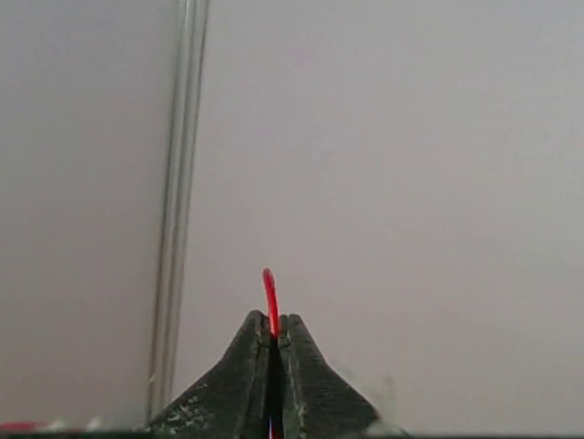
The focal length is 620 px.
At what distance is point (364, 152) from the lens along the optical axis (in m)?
0.723

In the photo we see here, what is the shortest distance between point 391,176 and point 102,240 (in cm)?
46.4

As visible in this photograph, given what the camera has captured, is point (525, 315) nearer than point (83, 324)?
Yes

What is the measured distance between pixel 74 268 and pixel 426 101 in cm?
56.2

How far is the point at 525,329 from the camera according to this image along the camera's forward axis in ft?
1.977

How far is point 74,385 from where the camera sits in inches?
38.01

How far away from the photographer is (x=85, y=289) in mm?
932

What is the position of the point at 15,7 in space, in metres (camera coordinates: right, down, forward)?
(-0.337, -0.258, 0.755)

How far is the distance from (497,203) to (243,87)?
403 millimetres

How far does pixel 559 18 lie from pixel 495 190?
0.536 ft

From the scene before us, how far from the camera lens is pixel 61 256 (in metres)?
0.889

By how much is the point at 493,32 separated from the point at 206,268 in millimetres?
558

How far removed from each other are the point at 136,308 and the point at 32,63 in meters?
0.418

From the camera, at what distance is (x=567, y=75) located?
0.553m

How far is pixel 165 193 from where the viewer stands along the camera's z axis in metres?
0.982

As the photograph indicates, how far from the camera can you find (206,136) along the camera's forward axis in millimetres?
935

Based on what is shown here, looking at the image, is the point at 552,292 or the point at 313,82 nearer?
the point at 552,292

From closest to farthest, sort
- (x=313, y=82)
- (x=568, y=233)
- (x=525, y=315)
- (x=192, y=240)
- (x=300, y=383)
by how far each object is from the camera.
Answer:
(x=300, y=383)
(x=568, y=233)
(x=525, y=315)
(x=313, y=82)
(x=192, y=240)

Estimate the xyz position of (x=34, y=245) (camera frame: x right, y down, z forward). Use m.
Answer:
(-0.359, 0.036, 0.855)

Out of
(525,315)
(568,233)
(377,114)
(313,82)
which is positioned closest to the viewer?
(568,233)

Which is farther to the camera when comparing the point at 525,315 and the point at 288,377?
the point at 525,315

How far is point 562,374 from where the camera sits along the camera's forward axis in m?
0.580

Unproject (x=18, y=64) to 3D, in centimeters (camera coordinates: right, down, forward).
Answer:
(-34.3, -19.3, 77.5)
